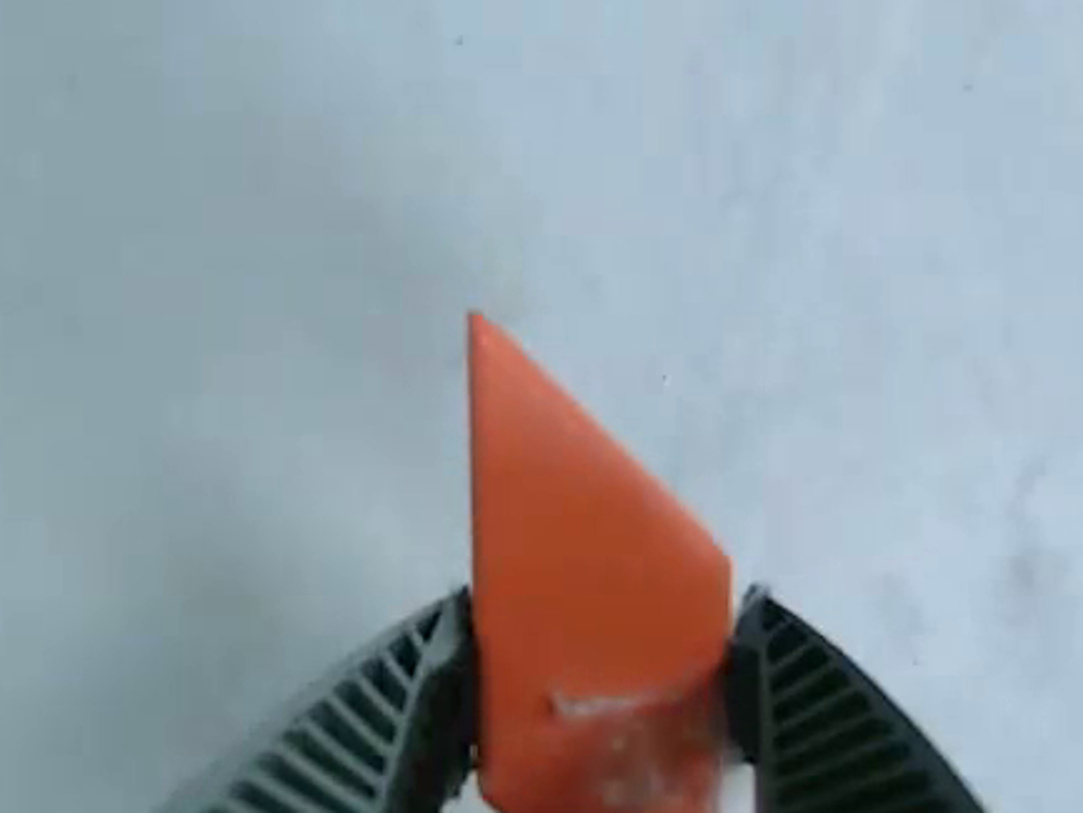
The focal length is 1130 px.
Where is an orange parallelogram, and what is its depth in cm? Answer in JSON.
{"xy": [589, 561], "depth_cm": 11.9}
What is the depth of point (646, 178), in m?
0.189
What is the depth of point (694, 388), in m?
0.190
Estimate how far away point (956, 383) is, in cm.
18.4
